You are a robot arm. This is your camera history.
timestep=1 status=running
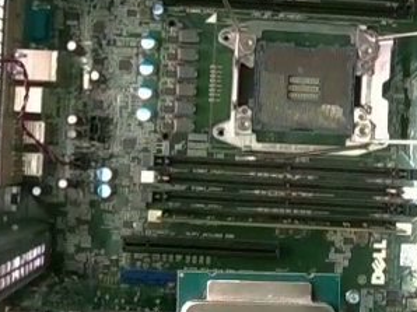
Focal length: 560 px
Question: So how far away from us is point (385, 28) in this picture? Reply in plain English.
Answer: Depth: 32.5cm.

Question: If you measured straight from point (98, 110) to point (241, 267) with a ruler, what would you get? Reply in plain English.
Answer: Straight line: 12.5cm.

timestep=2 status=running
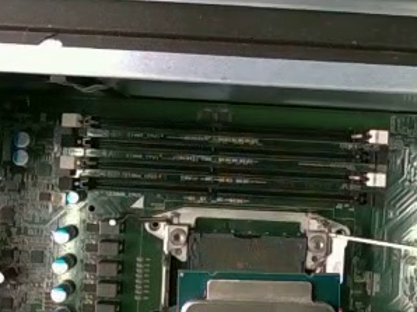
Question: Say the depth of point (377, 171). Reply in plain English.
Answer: I'd say 26.6cm.

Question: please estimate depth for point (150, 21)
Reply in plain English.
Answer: 13.2cm.

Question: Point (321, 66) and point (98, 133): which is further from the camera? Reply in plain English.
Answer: It would be point (98, 133).

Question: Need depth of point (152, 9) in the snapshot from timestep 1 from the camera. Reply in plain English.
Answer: Its depth is about 32.3cm.

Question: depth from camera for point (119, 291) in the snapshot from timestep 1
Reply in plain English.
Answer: I'd say 32.7cm.

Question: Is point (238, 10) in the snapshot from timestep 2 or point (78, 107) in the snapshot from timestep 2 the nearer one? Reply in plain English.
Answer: It's point (238, 10) in the snapshot from timestep 2.

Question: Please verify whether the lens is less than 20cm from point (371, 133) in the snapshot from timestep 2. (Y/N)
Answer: N

